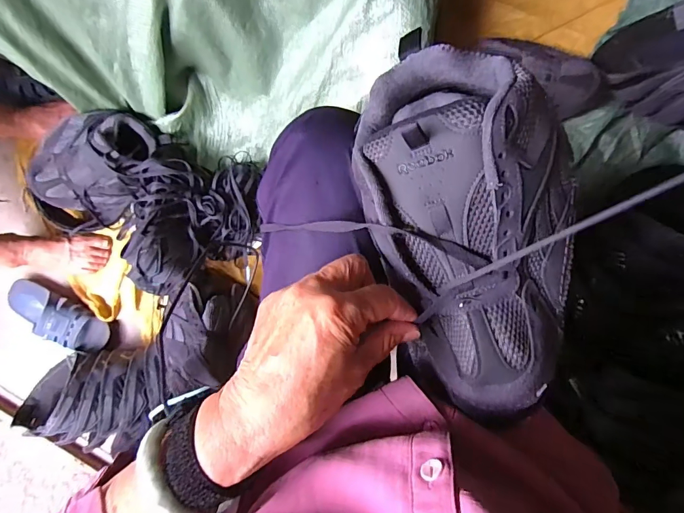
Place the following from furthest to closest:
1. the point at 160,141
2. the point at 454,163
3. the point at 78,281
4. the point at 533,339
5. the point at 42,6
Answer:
the point at 78,281 → the point at 160,141 → the point at 42,6 → the point at 533,339 → the point at 454,163

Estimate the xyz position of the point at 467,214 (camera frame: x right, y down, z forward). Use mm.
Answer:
(79, -26, 250)

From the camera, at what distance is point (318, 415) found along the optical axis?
0.223 metres

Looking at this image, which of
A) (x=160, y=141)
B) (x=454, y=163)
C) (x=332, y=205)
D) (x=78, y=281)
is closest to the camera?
(x=454, y=163)

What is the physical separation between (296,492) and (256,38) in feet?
1.955

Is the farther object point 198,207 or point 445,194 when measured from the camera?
point 198,207

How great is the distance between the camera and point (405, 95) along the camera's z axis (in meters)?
0.279

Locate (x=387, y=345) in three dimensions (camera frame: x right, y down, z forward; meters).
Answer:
(0.030, 0.059, 0.264)

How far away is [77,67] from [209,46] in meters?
0.222

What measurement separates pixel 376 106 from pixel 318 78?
0.354 meters

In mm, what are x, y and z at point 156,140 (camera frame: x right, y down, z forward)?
(-344, -215, 739)

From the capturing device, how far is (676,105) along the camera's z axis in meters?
0.658

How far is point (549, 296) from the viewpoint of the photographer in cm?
27.7

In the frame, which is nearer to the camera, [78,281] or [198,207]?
[198,207]

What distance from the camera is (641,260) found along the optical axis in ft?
1.991

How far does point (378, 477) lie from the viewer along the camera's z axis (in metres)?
0.234

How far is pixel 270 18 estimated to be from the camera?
23.35 inches

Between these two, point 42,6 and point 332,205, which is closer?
point 332,205

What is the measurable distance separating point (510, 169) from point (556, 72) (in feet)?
1.791

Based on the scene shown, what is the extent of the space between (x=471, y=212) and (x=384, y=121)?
0.096m

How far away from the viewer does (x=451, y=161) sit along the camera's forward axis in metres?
0.239

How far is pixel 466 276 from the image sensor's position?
0.855ft

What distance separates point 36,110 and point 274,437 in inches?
36.42
